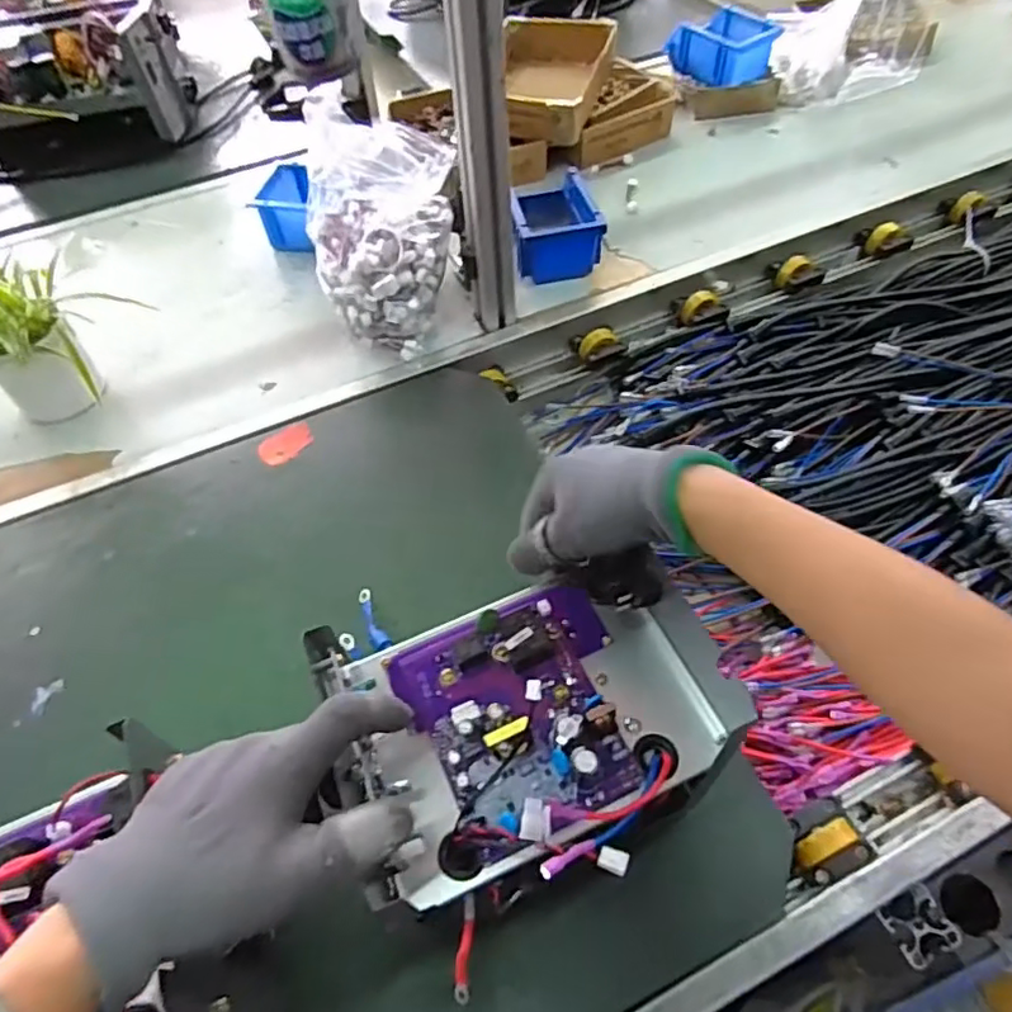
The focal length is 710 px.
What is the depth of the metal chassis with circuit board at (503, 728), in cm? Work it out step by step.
Endpoints: (335, 787), (750, 696)
True size ≈ 25.0 cm
Size in pixels = sqrt((750 - 335)^2 + (787 - 696)^2) = 425 px
Distance from the camera = focal length * true size / size in pixels = 710 * 25.0 / 425 = 41.8 cm
